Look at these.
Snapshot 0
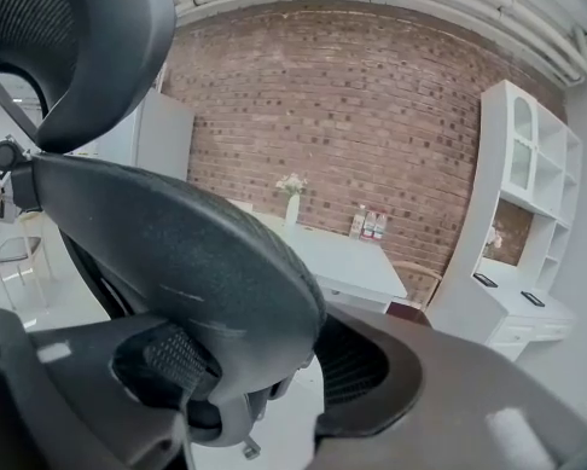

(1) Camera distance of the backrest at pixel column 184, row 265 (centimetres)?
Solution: 5.9
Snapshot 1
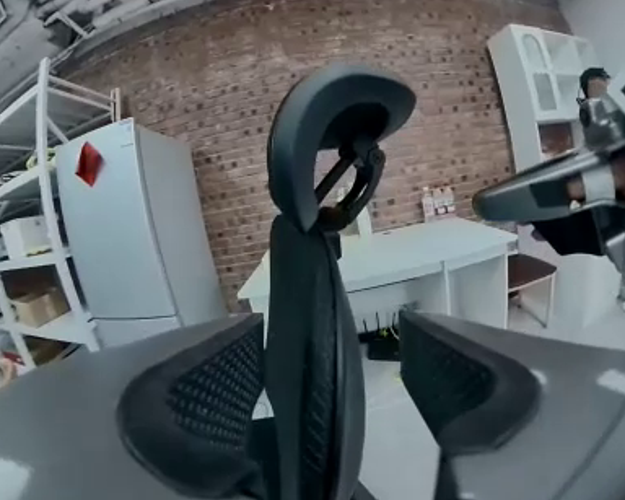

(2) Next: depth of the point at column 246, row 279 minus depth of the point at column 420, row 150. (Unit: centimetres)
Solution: 26.5
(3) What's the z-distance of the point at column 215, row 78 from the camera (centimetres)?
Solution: 129.2
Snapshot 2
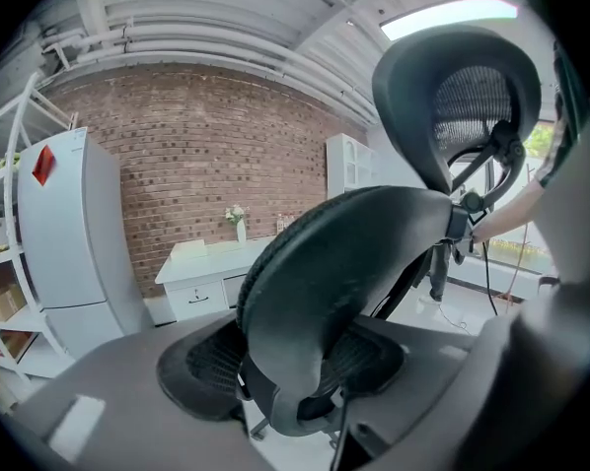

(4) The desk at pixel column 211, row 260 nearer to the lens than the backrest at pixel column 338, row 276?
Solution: No.
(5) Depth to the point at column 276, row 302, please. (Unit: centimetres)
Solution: 6.1
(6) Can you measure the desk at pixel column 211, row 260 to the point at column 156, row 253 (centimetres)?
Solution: 62.1
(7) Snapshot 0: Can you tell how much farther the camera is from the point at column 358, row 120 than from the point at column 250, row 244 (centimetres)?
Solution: 98.3
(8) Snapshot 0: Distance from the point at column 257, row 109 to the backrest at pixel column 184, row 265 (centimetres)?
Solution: 143.9
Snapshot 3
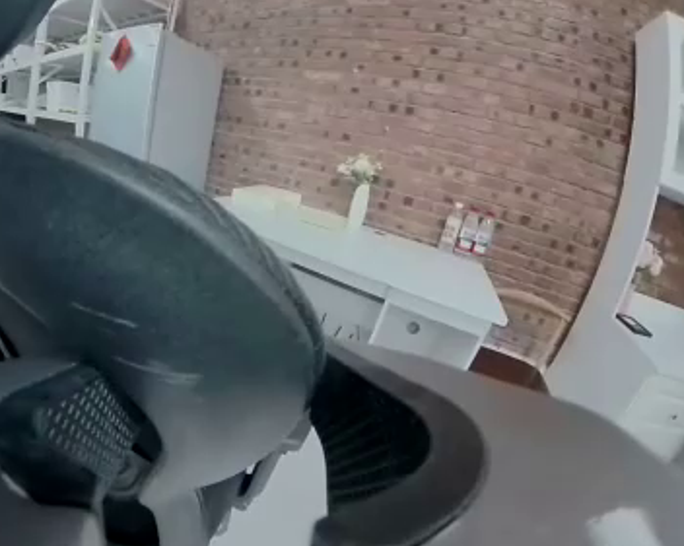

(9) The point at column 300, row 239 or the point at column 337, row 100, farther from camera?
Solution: point at column 337, row 100
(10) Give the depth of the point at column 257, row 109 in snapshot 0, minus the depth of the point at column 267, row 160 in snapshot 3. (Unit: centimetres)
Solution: -41.2
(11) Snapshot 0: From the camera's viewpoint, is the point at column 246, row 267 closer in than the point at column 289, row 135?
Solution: Yes.
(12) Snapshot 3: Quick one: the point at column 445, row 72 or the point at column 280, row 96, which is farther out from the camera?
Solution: point at column 280, row 96
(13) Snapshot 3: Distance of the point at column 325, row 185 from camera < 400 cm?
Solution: Yes.
